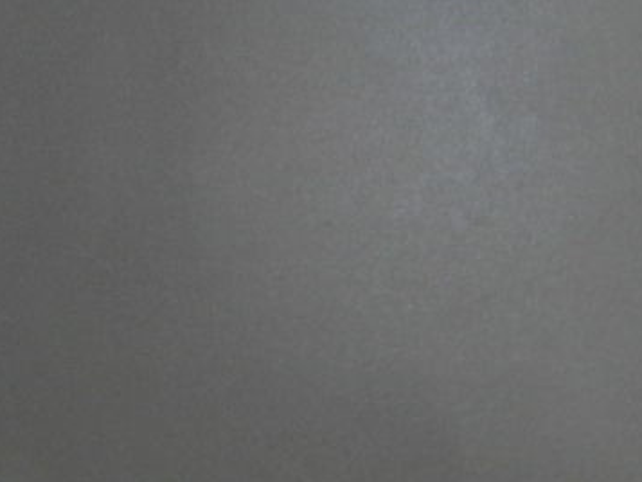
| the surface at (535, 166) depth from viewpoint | 28.6 cm |
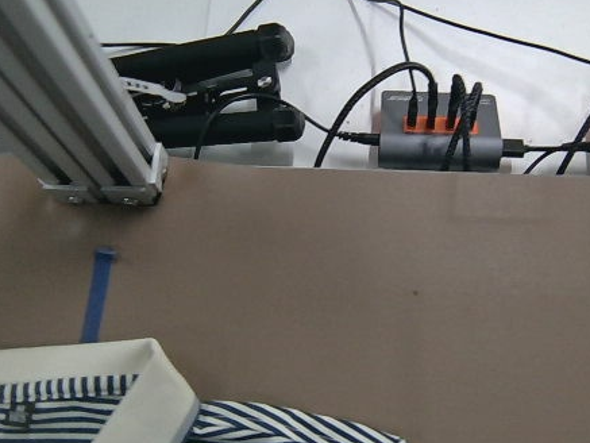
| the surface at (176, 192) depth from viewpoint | 39.1 cm |
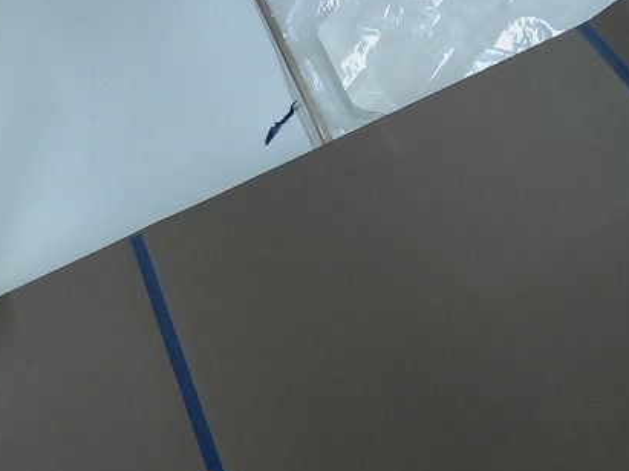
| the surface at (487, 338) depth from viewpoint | 48.3 cm |
